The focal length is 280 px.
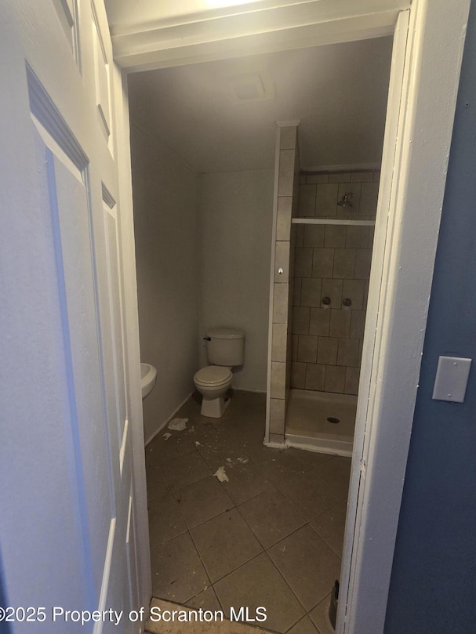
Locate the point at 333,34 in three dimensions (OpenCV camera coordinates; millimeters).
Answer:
(253, -745, 710)

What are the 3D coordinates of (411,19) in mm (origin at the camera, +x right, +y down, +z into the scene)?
(397, -680, 613)

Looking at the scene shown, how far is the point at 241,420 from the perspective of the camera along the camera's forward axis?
259 cm

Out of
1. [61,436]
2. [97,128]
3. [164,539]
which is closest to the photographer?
[61,436]

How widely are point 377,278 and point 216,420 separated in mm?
2177

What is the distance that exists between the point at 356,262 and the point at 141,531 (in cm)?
259

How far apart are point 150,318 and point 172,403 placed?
3.00 ft

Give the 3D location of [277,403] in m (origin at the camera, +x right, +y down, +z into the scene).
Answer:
(0.32, 0.69, 2.22)

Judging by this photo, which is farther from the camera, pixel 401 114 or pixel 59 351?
pixel 401 114

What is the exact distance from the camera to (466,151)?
23.7 inches

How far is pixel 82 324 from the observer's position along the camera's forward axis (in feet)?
1.47

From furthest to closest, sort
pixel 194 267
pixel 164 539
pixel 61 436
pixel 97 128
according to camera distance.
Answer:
1. pixel 194 267
2. pixel 164 539
3. pixel 97 128
4. pixel 61 436

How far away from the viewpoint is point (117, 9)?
71 cm

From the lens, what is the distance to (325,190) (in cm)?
266

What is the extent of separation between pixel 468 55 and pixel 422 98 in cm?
12

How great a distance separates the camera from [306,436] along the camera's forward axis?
7.38ft

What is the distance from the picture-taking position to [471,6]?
56cm

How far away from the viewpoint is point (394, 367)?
70 cm

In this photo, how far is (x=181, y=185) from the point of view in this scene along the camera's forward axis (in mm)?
2527

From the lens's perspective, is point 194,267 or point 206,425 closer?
point 206,425

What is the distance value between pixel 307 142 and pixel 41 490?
99.5 inches

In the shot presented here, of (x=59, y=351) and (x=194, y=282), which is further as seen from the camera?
(x=194, y=282)

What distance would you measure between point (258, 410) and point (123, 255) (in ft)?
7.42
